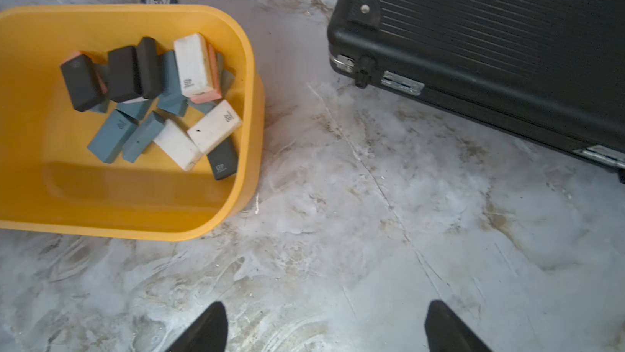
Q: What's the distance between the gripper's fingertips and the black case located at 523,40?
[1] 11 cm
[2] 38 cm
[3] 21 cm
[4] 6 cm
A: [3]
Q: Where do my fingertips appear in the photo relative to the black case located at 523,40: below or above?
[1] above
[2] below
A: [2]
